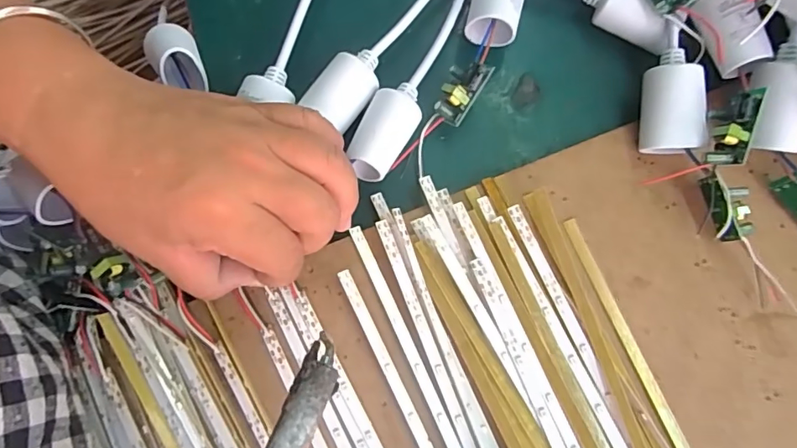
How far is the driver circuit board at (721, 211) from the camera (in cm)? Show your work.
Edge pixels: (713, 174), (733, 241)
True span ≈ 3.6 cm
Apparent span = √((733 − 713)² + (241 − 174)²) = 70 px
Focal length ≈ 510 px
Depth = focal length × true span ÷ apparent span = 510 × 3.6 ÷ 70 = 26.2 cm
